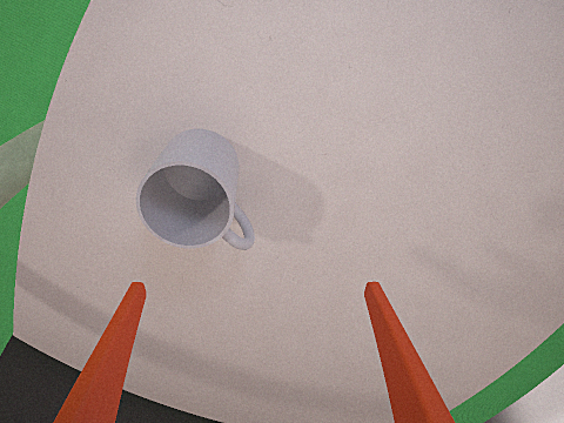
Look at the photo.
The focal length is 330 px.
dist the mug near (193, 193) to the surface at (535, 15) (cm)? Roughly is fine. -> Somewhere around 40 cm.
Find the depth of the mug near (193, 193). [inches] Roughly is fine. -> Estimated at 12 in.
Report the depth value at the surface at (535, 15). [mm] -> Maybe 230 mm.
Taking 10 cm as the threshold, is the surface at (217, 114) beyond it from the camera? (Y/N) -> Y
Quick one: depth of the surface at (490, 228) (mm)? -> It's 361 mm away.
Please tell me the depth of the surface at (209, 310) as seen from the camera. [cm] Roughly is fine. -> It's 40 cm away.
